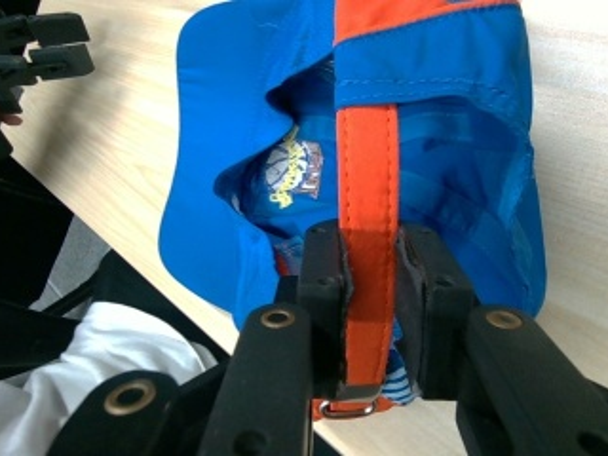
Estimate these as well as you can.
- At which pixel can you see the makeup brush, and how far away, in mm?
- not in the image
